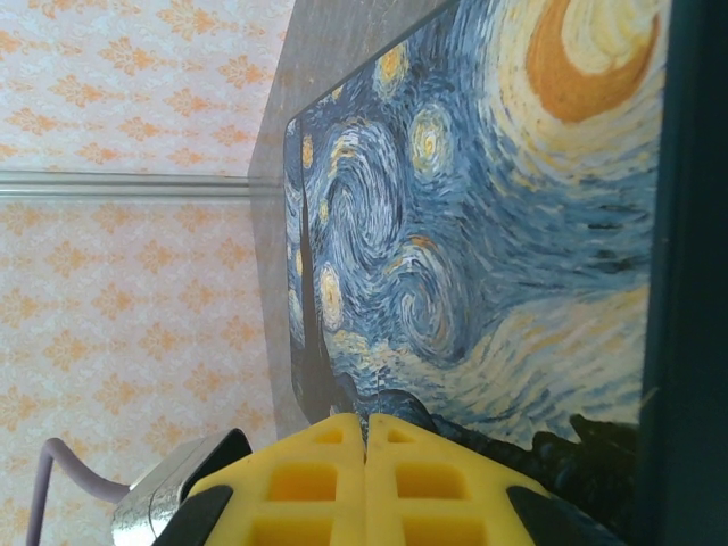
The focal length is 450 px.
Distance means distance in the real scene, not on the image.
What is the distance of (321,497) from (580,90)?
73 mm

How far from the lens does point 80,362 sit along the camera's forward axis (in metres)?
0.65

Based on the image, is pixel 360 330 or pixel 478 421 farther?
pixel 360 330

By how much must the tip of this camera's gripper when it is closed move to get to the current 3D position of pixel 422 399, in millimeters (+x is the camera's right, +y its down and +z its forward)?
(12, -5, 10)

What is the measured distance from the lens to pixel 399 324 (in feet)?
0.36

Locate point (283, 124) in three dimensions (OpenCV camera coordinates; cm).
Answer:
(-9.7, -16.5, 50.7)

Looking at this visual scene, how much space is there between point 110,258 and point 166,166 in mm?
173

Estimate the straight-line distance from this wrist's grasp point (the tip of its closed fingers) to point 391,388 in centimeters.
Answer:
2.4

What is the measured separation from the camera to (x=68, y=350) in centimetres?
65.2

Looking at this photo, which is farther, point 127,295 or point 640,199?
point 127,295

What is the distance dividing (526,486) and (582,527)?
1.1cm

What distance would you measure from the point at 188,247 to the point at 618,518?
30.70 inches

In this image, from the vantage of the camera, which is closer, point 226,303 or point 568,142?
point 568,142

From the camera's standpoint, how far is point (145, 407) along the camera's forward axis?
666 millimetres

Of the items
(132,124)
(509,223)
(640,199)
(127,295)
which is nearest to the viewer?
(640,199)

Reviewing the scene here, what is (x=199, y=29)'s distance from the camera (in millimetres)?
471

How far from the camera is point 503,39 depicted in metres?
0.07

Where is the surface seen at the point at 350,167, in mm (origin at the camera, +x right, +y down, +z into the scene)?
(-5, -30, 132)

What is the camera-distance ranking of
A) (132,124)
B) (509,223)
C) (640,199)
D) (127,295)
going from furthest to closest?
(127,295) → (132,124) → (509,223) → (640,199)

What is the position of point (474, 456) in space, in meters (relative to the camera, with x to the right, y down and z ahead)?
(0.017, 0.031, 0.073)

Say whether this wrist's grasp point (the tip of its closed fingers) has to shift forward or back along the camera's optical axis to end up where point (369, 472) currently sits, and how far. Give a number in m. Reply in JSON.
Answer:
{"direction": "back", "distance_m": 0.025}

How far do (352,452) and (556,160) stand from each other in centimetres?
5.6

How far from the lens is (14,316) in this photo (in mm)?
639

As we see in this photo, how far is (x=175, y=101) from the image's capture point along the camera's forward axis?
0.58 metres

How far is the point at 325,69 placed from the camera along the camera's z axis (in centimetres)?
36.6

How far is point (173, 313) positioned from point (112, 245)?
14.8cm

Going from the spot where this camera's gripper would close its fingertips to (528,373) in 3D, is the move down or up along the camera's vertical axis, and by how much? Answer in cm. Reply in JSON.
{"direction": "up", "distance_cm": 1.8}
